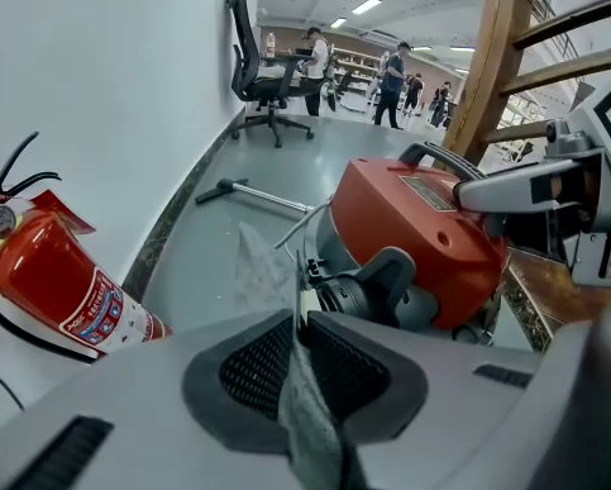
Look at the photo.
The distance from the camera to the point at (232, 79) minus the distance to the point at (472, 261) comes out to 104.8cm.
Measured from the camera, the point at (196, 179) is 81.3cm away.
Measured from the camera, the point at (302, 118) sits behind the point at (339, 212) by 181.2cm.
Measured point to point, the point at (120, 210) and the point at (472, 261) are 65.0cm apart.
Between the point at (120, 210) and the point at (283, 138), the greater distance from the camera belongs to the point at (283, 138).
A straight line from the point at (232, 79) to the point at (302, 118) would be 104.3cm long.
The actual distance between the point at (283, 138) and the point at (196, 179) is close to 90.2cm.
